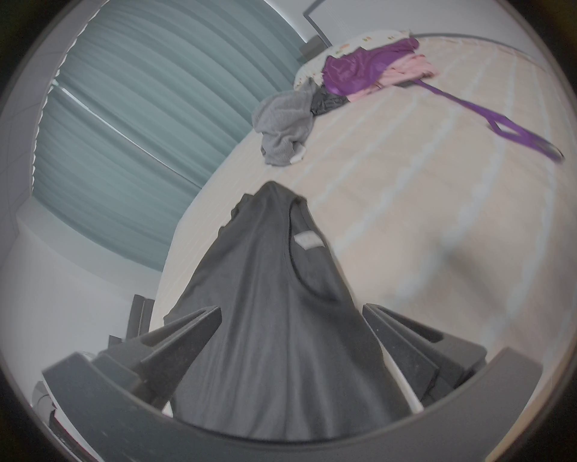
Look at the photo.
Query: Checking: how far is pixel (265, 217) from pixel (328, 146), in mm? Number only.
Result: 172
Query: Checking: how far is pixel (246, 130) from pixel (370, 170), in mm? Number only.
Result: 1443
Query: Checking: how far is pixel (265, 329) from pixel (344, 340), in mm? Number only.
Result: 96
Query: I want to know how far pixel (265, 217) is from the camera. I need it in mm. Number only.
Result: 257
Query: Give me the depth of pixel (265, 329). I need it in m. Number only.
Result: 0.163
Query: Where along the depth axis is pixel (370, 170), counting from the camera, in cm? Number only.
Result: 17.5
